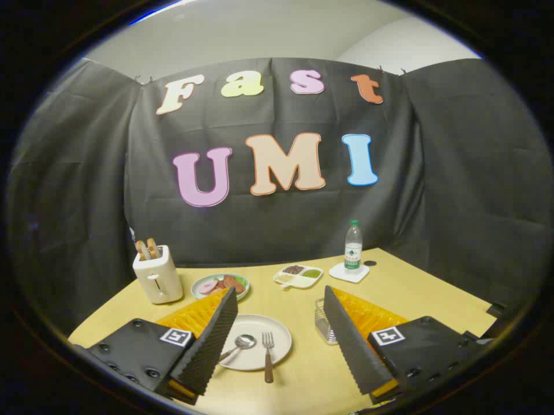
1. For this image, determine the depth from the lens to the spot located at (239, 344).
0.299 meters
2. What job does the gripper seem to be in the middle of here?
It seems to be doing a tabletop task with a meal setting, perhaps arranging the dishes or cutlery.
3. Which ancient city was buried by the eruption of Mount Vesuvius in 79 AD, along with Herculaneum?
Pompeii
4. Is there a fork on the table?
Yes, a fork is resting on the plate at the front.
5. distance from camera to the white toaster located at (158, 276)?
0.456 meters
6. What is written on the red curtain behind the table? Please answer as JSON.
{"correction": "the curtain is black, not red", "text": "Fast UMI"}
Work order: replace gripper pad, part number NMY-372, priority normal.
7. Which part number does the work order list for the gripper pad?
NMY-372
